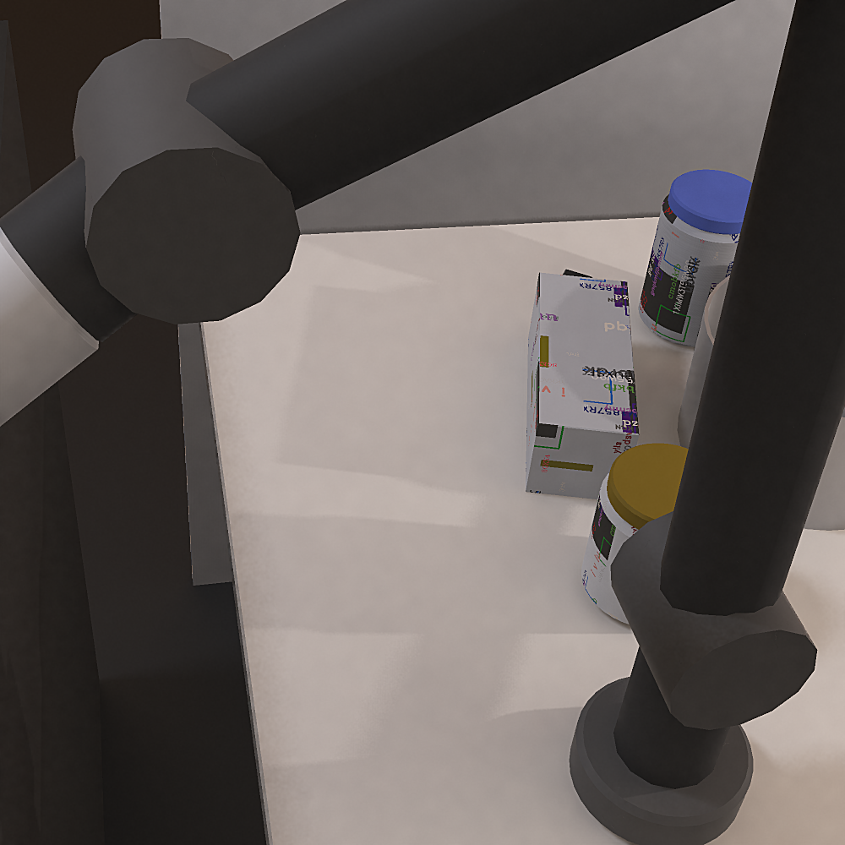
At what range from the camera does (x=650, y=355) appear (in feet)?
3.833

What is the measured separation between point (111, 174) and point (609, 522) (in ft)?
1.592

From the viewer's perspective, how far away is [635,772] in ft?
2.629

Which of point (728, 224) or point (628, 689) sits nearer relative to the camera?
point (628, 689)

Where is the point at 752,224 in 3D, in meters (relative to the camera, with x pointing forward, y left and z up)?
(0.556, -0.139, 0.083)

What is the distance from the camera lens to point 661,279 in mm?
1152

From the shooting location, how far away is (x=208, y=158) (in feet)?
1.652

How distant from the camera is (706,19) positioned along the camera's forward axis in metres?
1.373

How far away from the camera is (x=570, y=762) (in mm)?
836

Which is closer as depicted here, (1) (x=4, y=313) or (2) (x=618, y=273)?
(1) (x=4, y=313)

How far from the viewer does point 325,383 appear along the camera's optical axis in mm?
1105

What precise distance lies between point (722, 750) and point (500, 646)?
16.8 cm

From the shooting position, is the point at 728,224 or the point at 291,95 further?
the point at 728,224

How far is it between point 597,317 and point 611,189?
1.489 feet

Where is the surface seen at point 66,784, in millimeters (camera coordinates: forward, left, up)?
(1057, 285, -290)

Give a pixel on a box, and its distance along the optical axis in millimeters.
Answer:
(578, 384), 1016 millimeters

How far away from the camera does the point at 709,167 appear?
1502mm

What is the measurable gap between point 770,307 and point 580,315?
0.522 m
